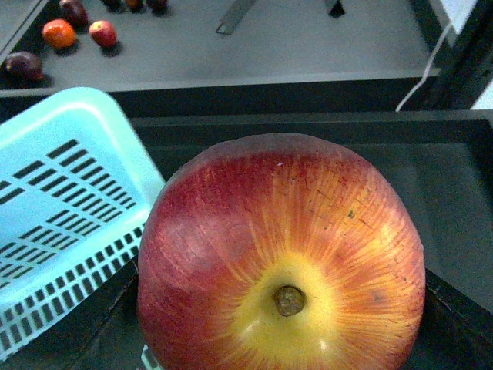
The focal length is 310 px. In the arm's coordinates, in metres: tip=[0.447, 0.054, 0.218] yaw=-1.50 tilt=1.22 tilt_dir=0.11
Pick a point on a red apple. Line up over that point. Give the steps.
Red apple: pixel (281, 255)
Where the gripper would land: (270, 257)
Error right in the image ≈ 0.003 m
Error up in the image ≈ -0.017 m
Image right, in the arm's axes = (cos(yaw), sin(yaw)) = (cos(-1.50), sin(-1.50)) = (0.071, -0.997)
Image up, in the arm's axes = (-sin(yaw), cos(yaw)) = (0.997, 0.071)
Move = error right × image right + error up × image up = 0.003 × (0.071, -0.997) + (-0.017) × (0.997, 0.071) = (-0.017, -0.004) m
Goal = tip + move = (0.447, 0.054) + (-0.017, -0.004) = (0.430, 0.050) m
Distance to move = √((-0.017)² + (-0.004)²) = 0.017 m
Lined up before the move (within 0.02 m)? 0.017 < 0.02, so yes
